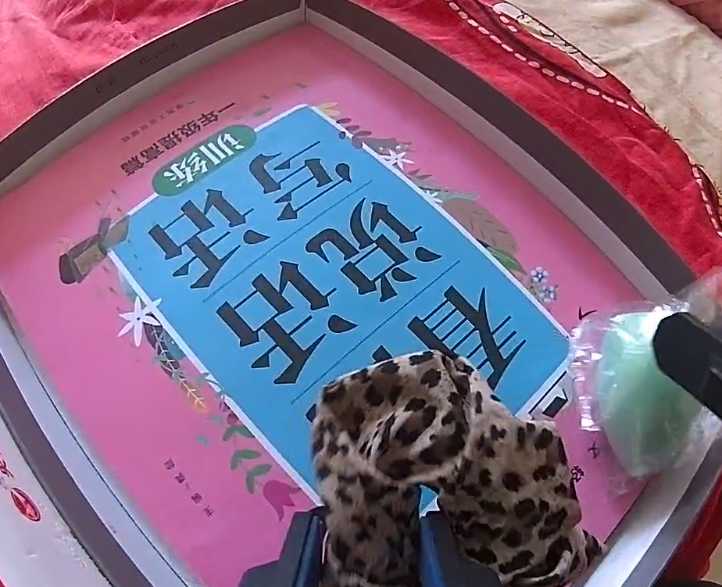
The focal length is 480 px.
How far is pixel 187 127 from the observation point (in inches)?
8.25

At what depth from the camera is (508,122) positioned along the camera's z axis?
0.669ft

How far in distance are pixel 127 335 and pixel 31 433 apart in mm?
52

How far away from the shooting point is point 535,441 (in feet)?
0.366

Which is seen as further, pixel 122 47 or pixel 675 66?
pixel 675 66

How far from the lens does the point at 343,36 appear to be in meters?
0.242

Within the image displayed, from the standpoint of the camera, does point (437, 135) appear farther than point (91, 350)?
Yes

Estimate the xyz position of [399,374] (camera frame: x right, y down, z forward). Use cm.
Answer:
(1.0, 2.0, 11.9)

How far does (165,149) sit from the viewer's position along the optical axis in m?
0.203

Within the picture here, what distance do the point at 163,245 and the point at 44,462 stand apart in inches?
3.74

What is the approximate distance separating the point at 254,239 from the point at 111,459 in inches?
3.86

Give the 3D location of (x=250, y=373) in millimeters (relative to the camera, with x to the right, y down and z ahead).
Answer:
(-38, 27, 161)

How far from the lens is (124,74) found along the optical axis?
0.662ft

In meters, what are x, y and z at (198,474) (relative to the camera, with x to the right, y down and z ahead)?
(-0.055, 0.058, 0.145)

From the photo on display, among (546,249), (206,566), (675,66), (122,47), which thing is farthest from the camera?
(675,66)

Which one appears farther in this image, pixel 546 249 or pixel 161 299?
pixel 546 249

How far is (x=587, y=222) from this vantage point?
199 millimetres

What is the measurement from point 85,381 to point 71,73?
8.17 inches

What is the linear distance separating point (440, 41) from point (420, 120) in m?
0.079

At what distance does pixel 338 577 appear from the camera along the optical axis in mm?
106

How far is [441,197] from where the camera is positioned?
0.203 m

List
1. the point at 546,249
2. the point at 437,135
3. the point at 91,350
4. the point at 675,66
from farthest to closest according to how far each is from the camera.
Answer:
the point at 675,66 > the point at 437,135 > the point at 546,249 > the point at 91,350

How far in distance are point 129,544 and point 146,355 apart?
6.7 cm
